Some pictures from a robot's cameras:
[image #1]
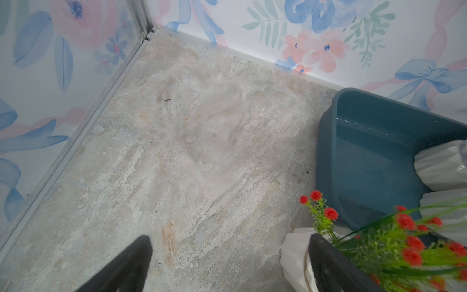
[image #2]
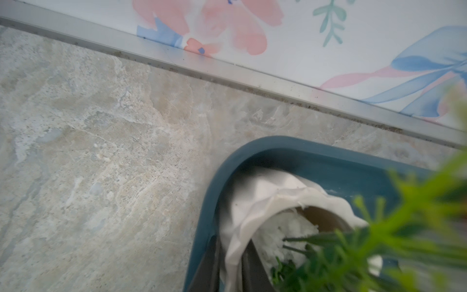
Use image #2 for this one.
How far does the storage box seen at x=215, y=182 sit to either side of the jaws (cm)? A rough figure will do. left 1 centimeter
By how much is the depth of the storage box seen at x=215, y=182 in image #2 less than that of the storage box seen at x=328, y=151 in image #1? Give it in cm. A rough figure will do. 17 centimeters
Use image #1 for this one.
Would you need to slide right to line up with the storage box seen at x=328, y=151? yes
